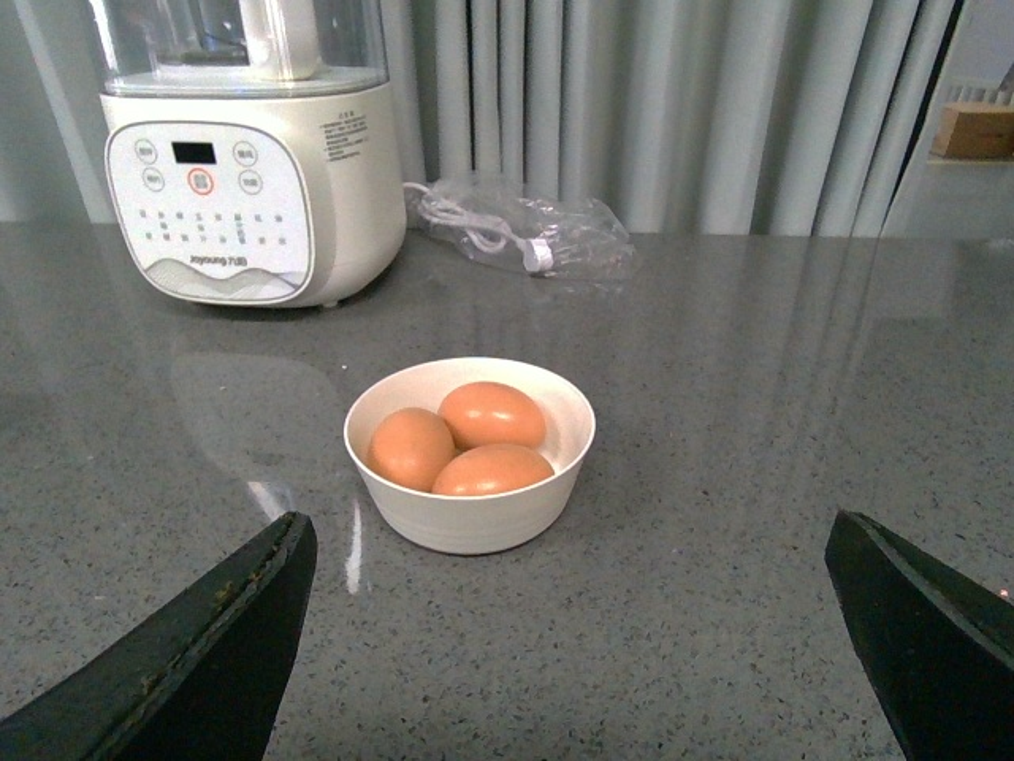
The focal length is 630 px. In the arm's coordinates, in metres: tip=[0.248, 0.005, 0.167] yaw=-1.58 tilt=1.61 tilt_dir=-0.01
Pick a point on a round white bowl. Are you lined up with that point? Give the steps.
Round white bowl: at (471, 497)
Where the gripper would land, going straight down: below the picture
Offset right in the picture ≈ -0.026 m
Offset up in the picture ≈ 0.127 m
Picture right, in the arm's axes = (cos(yaw), sin(yaw)) = (cos(-1.58), sin(-1.58)) = (-0.009, -1.000)
Picture up, in the arm's axes = (-sin(yaw), cos(yaw)) = (1.000, -0.009)
Move = offset right · picture right + offset up · picture up = -0.026 · (-0.009, -1.000) + 0.127 · (1.000, -0.009) = (0.127, 0.025) m
Target = tip + move = (0.248, 0.005) + (0.127, 0.025) = (0.375, 0.030) m
Length of the move = √(0.127² + 0.025²) = 0.129 m
Lined up (within 0.02 m)? 0.129 ≥ 0.02, so no
